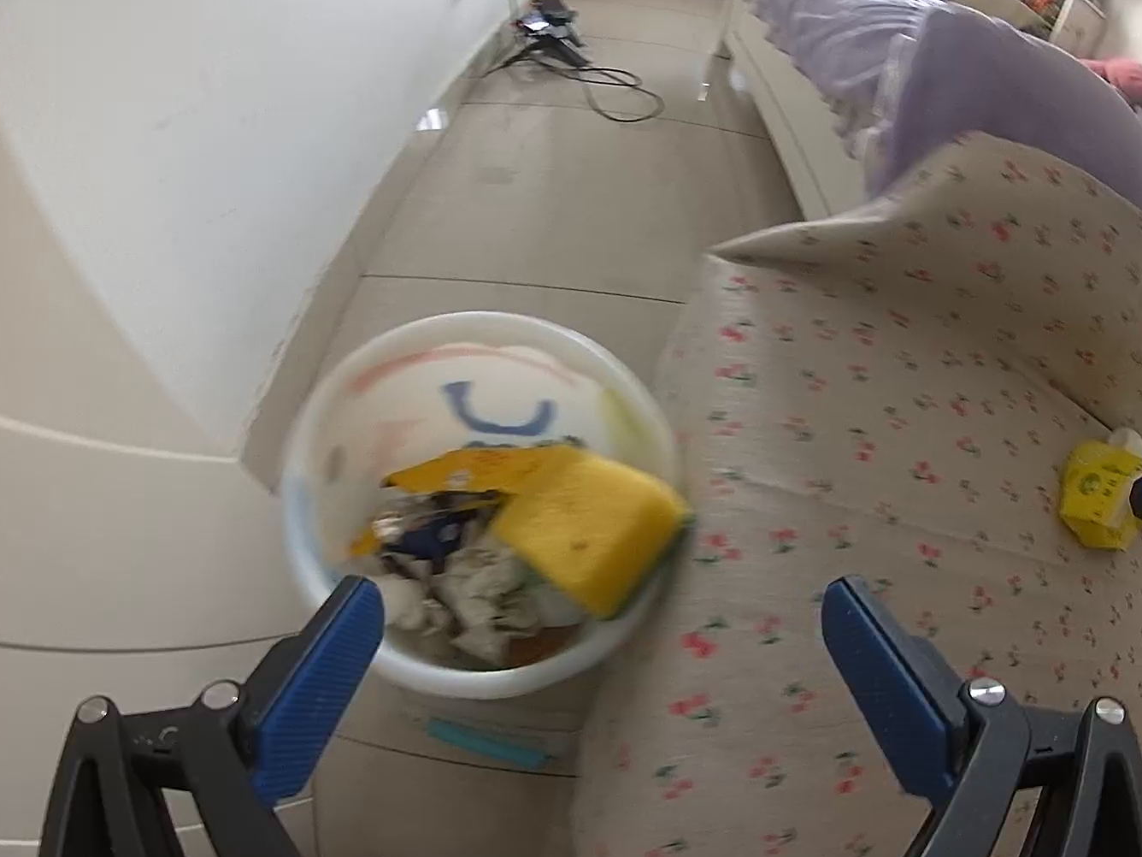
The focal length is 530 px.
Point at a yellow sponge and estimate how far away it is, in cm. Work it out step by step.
Pixel: (591, 519)
Endpoints: (546, 579), (632, 468)
Span in the image = sqrt((632 - 546)^2 + (579 - 468)^2) = 140 px
Real span: about 5.8 cm
Distance = focal length * real span / span in the image = 530 * 5.8 / 140 = 22.0 cm
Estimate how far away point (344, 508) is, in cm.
26.9
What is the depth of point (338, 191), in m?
0.58
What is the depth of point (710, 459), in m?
0.23
